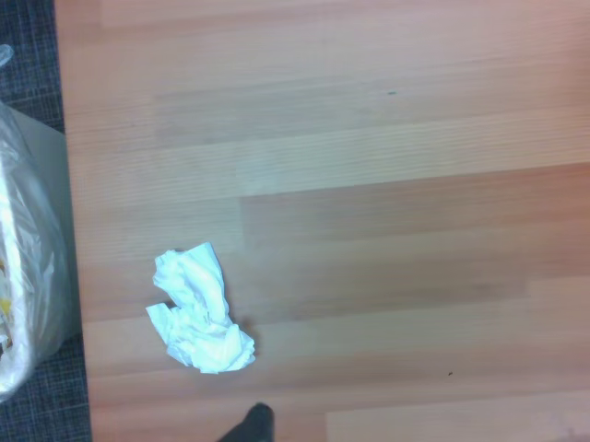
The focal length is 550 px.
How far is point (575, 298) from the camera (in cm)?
46.8
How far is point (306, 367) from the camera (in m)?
0.466
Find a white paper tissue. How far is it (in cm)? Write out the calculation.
Pixel: (197, 331)
Endpoints: (167, 251), (220, 371)
Size in the image = √((220 − 167)² + (371 − 251)²) = 131 px
True size ≈ 10.9 cm
Depth = focal length × true size ÷ size in the image = 550 × 10.9 ÷ 131 = 45.8 cm
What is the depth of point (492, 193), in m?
0.470
